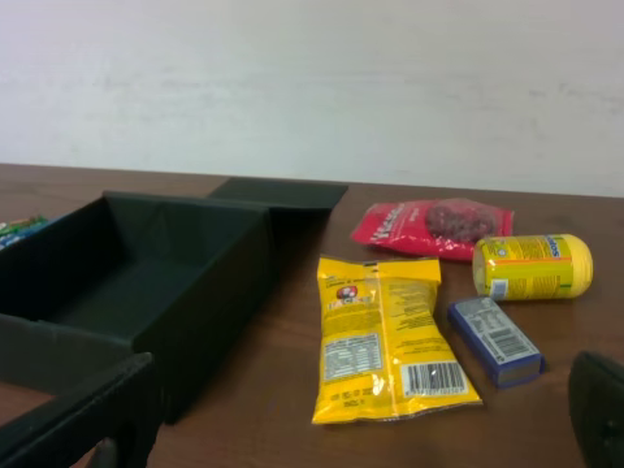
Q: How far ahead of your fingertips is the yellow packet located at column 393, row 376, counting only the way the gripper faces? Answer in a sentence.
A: The approach depth from the fingertips to the yellow packet located at column 393, row 376 is about 146mm.
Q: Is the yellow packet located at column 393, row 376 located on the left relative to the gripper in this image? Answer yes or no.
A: no
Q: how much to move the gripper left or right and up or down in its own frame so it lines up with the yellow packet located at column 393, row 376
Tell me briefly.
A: The gripper should go 22mm to the right and 135mm down.
